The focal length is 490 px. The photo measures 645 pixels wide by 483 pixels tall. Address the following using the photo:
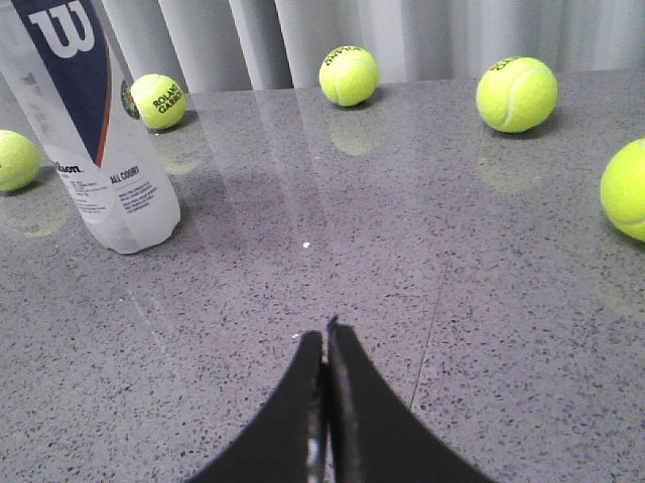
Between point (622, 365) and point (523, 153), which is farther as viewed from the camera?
point (523, 153)

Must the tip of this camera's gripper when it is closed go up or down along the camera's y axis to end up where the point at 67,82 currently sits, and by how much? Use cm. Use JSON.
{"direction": "up", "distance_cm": 12.8}

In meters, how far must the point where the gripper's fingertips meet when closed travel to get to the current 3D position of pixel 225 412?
0.176

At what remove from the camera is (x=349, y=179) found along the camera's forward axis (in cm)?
45.0

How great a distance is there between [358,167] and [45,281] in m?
0.284

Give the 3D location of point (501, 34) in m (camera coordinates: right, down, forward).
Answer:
(0.209, -0.224, 0.573)

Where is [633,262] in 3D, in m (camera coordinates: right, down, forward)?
(0.191, 0.020, 0.304)

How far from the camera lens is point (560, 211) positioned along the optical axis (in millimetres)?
356

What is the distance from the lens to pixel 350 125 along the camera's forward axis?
549mm

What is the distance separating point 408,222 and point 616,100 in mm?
264

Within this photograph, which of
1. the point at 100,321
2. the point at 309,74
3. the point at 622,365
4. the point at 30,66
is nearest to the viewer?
the point at 622,365

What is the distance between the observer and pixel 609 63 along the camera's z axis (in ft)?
1.813

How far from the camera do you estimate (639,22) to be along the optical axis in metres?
0.519

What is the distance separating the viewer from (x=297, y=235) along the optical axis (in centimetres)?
39.3

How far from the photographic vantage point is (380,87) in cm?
62.1

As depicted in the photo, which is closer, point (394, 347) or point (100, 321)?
point (394, 347)

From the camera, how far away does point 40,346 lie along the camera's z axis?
13.52 inches

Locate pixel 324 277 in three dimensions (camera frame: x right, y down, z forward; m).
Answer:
(0.003, 0.033, 0.346)

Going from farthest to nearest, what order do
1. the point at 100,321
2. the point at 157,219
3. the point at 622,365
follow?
the point at 157,219 → the point at 100,321 → the point at 622,365

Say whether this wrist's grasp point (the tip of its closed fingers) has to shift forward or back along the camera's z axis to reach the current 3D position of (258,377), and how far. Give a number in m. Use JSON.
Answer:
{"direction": "forward", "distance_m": 0.168}

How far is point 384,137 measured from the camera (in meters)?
0.507

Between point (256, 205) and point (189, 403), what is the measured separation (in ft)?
0.668

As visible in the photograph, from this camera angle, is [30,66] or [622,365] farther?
[30,66]

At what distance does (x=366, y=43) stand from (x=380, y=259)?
1.276ft

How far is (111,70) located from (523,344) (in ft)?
1.028

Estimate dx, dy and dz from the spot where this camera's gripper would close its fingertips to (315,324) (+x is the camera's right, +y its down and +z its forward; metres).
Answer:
(-0.005, 0.027, 0.194)

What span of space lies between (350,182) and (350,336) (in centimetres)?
34.7
